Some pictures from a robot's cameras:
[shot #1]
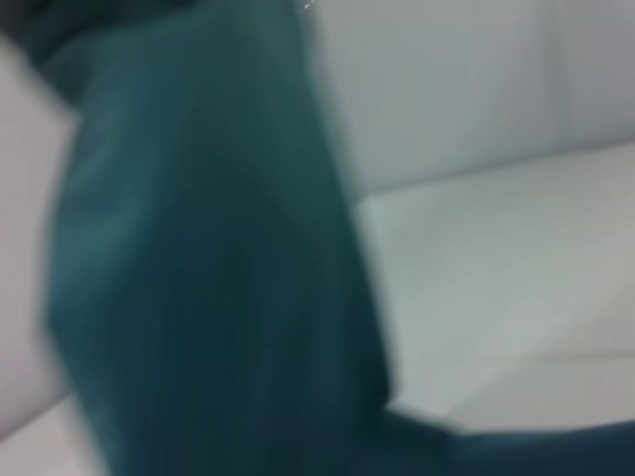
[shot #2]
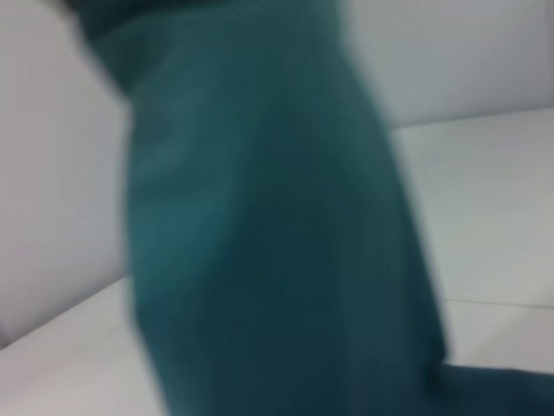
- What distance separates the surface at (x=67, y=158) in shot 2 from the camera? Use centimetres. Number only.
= 67.7
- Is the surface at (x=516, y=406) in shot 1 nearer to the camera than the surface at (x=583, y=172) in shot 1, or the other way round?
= surface at (x=516, y=406) in shot 1
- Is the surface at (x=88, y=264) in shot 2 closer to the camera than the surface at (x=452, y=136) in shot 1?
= yes
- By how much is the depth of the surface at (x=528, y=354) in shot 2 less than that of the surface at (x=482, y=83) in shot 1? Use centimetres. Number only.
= 61.4
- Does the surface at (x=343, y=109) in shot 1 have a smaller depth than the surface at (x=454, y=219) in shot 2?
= no
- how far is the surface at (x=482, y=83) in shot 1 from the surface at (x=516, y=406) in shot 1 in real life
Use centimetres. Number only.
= 68.0
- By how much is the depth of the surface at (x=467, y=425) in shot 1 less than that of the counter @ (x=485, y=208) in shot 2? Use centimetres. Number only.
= 19.3
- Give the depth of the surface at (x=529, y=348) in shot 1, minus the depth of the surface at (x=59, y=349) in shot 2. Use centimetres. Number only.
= -12.2
